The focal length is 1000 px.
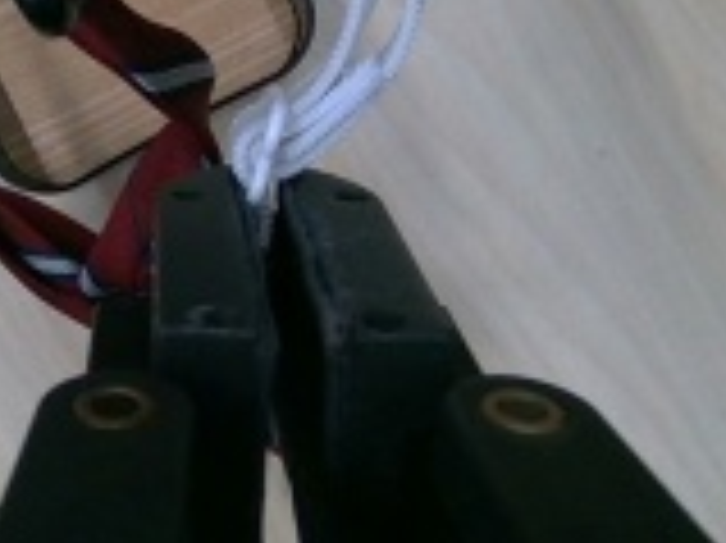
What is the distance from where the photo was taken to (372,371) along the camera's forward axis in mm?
78

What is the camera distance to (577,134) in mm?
317

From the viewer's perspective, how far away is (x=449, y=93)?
1.014ft

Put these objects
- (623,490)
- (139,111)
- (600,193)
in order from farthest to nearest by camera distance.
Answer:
(600,193) > (139,111) > (623,490)

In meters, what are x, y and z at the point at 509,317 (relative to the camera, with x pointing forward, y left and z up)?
(0.318, -0.042, -0.013)

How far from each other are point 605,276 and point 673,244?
0.075ft

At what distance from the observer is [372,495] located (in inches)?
3.18

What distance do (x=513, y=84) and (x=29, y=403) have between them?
17.6 cm

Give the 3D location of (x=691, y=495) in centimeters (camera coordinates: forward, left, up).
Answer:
(33.1, -9.5, -6.6)

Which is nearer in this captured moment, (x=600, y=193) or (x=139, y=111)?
(x=139, y=111)

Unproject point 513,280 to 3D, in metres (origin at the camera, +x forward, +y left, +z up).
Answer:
(0.317, -0.044, -0.002)

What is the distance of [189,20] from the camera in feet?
0.927

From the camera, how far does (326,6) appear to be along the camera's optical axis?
11.82 inches

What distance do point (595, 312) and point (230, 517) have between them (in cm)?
25.5

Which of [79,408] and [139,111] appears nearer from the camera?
[79,408]

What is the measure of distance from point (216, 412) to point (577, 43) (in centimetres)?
26.2

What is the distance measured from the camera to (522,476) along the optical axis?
6.9 cm

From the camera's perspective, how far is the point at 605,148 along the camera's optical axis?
0.319m

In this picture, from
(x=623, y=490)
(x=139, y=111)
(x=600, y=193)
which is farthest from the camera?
(x=600, y=193)

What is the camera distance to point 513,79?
0.312m

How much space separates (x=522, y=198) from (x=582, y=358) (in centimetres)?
5.1
